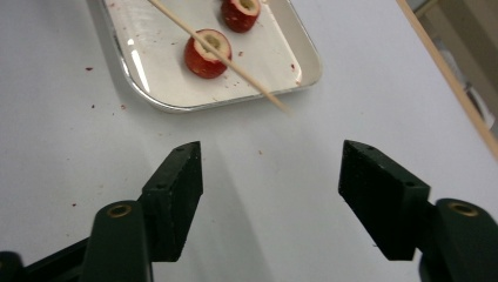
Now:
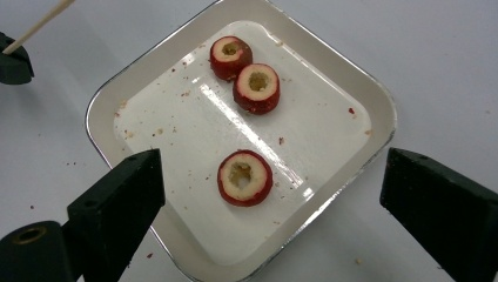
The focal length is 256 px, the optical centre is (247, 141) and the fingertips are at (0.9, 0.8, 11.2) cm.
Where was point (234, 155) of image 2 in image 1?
[211, 30]
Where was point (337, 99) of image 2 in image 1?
[287, 55]
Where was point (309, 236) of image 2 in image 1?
[233, 121]
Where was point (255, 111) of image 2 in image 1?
[234, 21]
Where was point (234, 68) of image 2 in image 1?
out of view
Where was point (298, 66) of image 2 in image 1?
[270, 22]
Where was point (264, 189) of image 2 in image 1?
[224, 62]
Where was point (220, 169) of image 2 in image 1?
[195, 34]
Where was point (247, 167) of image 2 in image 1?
[215, 45]
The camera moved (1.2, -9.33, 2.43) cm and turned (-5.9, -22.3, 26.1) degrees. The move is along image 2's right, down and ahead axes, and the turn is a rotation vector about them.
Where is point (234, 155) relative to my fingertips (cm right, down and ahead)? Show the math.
Same point in image 1: (211, 30)
Lens distortion: small
Corrected for the turn = (211, 30) rotated by (5.9, 22.3, -26.1) degrees = (256, 6)
Shift in y = 6 − 155 = -149 px
Pixels from centre = 6 − 141 = -135 px
Depth = (focal length × move down − pixels from centre × move ahead) / shift = (256 × (-9.33) − (-135) × 2.43) / (-149) = (-2388.48 − (-328.05)) / (-149) = -2060.43 / (-149) = 13.8 cm
Right of the camera = (x − centre x) × depth / focal length = (234 − 247) × 13.8 / 256 = -0.7 cm
Down from the camera = (y − centre y) × depth / focal length = (155 − 141) × 13.8 / 256 = 0.8 cm
From the fingertips = (right, down, depth) − fingertips = (-0.7, 0.8, 13.8) − (0.9, 0.8, 11.2) = (-1.6, 0.0, 2.6) cm
Is that point where the fingertips would close? no
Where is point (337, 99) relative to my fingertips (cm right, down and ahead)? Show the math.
Same point in image 1: (287, 55)
Lens distortion: small
Corrected for the turn = (287, 55) rotated by (5.9, 22.3, -26.1) degrees = (343, -22)
Shift in y = -22 − 99 = -121 px
Pixels from centre = -22 − 141 = -163 px
Depth = (focal length × move down − pixels from centre × move ahead) / shift = (256 × (-9.33) − (-163) × 2.43) / (-121) = (-2388.48 − (-396.09)) / (-121) = -1992.39 / (-121) = 16.5 cm
Right of the camera = (x − centre x) × depth / focal length = (337 − 247) × 16.5 / 256 = 5.8 cm
Down from the camera = (y − centre y) × depth / focal length = (99 − 141) × 16.5 / 256 = -2.7 cm
From the fingertips = (right, down, depth) − fingertips = (5.8, -2.7, 16.5) − (0.9, 0.8, 11.2) = (4.9, -3.5, 5.3) cm
Is that point where the fingertips would close? no
